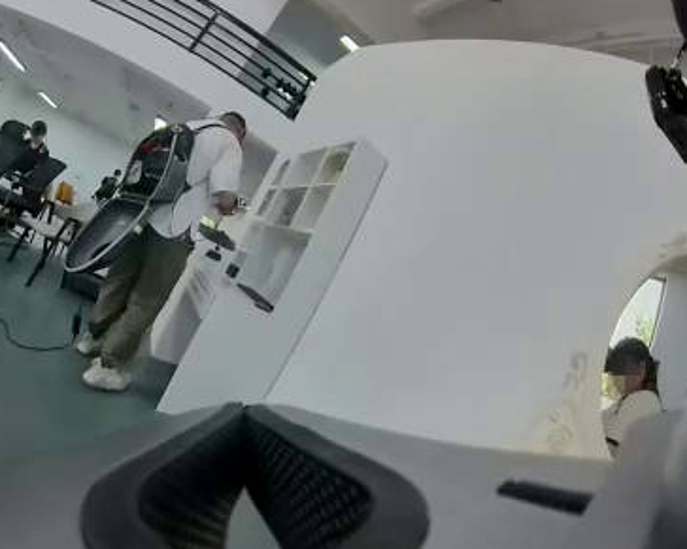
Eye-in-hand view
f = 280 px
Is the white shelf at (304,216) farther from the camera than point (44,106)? no
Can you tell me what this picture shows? A tilted view of a bright indoor room where someone wearing a backpack stands by a white shelving unit, with other people, chairs and a big white surface also in view.
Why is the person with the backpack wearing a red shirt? The shirt is actually white.
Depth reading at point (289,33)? ~4.12 metres
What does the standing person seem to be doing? Handling something at the shelves, it seems.
